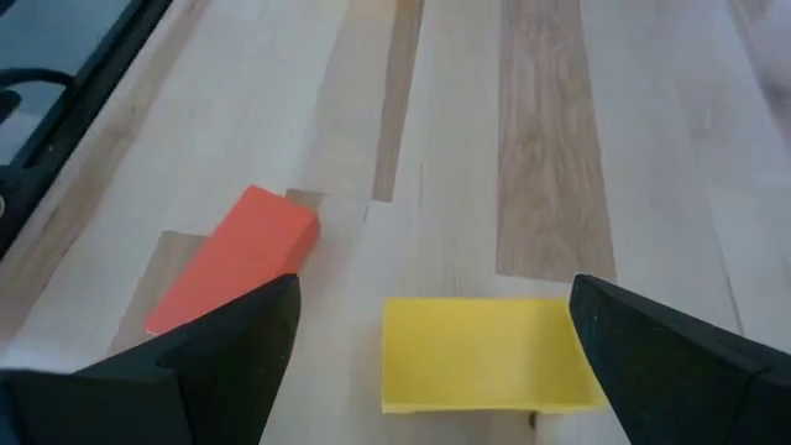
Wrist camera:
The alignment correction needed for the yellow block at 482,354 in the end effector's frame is 1.2 cm right and 1.5 cm down.
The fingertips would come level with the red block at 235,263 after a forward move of 2.4 cm.
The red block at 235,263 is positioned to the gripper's left.
